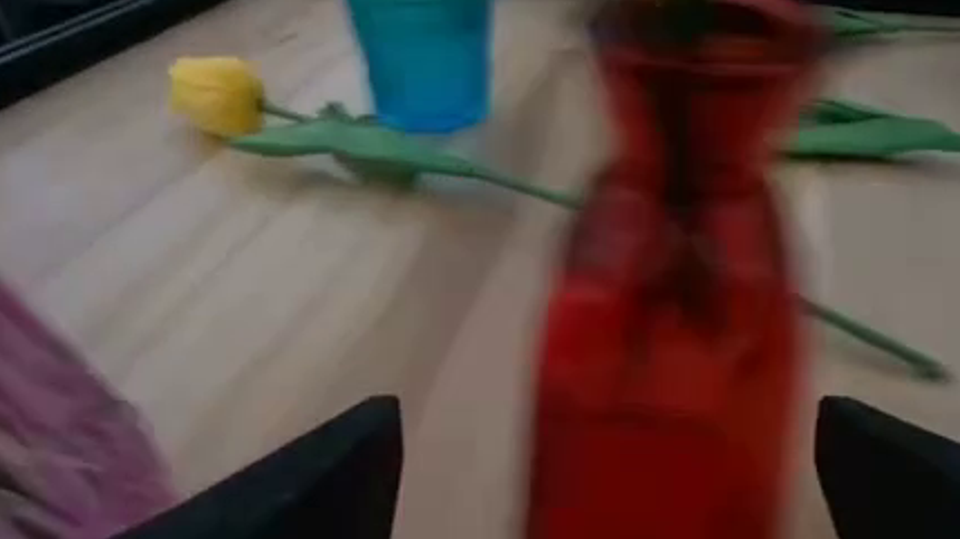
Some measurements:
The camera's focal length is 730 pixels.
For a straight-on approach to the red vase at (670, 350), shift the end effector 0.010 m right and 0.006 m up.
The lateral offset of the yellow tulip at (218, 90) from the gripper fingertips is 0.155 m left.
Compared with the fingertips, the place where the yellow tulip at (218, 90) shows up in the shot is higher.
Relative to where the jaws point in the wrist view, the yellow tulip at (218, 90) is 0.038 m up.
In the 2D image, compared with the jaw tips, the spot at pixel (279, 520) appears lower.
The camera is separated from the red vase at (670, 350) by 0.124 m.
